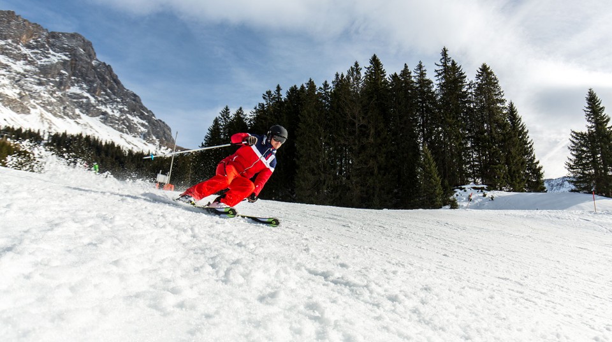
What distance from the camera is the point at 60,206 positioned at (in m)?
2.93

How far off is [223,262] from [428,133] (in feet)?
95.0

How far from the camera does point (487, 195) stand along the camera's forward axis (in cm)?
1972

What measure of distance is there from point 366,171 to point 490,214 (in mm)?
14733

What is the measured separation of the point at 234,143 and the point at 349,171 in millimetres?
18977

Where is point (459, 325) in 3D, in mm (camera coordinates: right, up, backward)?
(887, -891, -1717)

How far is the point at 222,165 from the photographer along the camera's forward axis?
17.3ft

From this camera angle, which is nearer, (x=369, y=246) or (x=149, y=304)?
(x=149, y=304)

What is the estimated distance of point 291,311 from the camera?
1.62 metres

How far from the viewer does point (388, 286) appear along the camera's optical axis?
2.13 m

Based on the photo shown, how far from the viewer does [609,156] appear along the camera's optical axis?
30484mm

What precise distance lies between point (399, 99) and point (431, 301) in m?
27.2

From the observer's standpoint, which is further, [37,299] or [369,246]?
[369,246]

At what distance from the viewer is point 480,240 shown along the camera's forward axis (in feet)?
15.9

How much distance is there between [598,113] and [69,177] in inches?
1930

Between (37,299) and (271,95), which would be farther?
(271,95)

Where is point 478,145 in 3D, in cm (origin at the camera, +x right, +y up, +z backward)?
(1699, 254, -2925)

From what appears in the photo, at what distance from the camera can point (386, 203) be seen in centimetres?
2288

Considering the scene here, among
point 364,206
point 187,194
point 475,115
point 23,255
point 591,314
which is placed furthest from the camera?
point 475,115

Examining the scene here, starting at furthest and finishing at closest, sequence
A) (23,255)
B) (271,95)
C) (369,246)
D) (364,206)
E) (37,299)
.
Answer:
(271,95)
(364,206)
(369,246)
(23,255)
(37,299)

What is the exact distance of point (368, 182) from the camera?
22734mm

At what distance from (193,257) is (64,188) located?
148 inches

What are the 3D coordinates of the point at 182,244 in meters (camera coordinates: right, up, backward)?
(-1.04, -0.62, -2.49)
